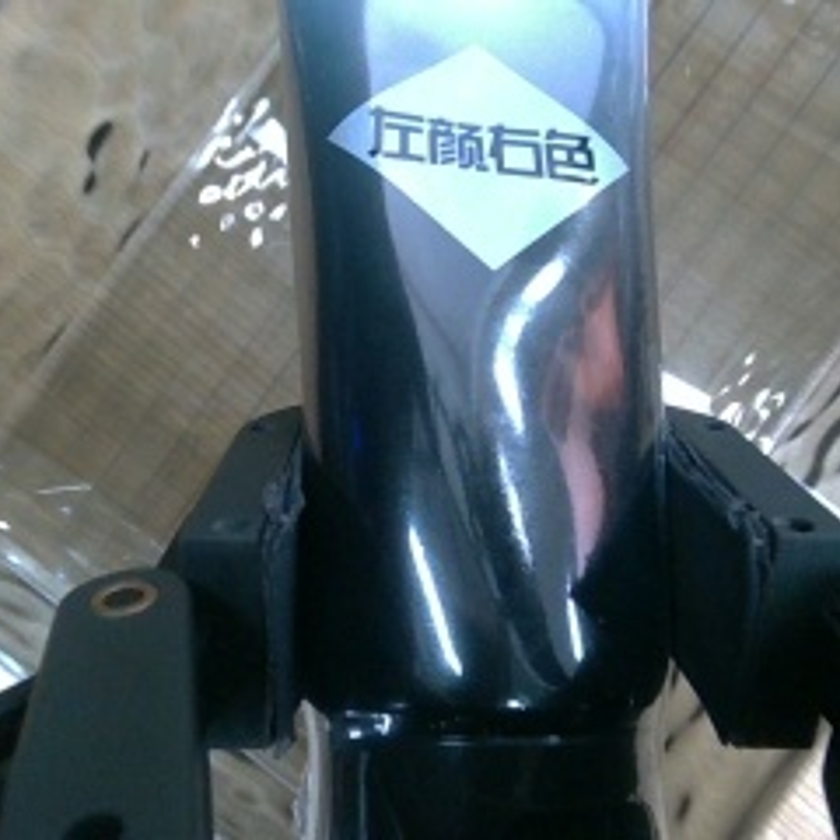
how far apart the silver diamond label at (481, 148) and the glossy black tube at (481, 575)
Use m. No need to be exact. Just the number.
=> 0.04
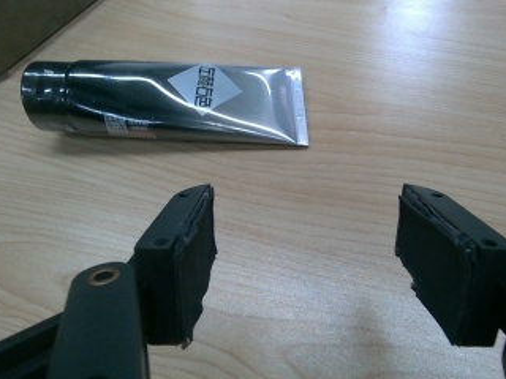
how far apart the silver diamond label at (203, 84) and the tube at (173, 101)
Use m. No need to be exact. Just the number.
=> 0.02
